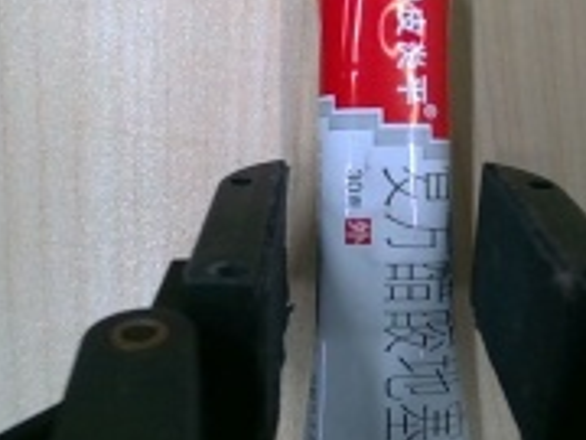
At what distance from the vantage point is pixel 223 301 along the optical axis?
7.0cm

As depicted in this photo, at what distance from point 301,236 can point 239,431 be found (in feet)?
0.105

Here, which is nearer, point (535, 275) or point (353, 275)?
point (535, 275)

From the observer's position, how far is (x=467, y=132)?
11.7 centimetres

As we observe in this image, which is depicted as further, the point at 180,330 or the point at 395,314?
the point at 395,314

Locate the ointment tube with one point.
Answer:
(382, 180)

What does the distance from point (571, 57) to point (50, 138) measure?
90 mm

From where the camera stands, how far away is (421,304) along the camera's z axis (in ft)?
0.326

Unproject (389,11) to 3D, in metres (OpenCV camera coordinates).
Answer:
(0.014, -0.030, 0.099)

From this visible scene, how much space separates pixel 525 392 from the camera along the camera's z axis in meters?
0.080

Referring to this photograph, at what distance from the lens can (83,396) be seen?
6.0 centimetres

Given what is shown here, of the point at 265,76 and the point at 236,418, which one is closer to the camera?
the point at 236,418

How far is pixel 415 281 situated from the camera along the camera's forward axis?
0.328 ft

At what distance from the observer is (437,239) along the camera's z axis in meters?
0.092

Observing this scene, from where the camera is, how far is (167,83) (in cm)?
12.2

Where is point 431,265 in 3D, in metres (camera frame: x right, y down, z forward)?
(0.018, 0.006, 0.091)

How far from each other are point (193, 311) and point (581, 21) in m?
0.085
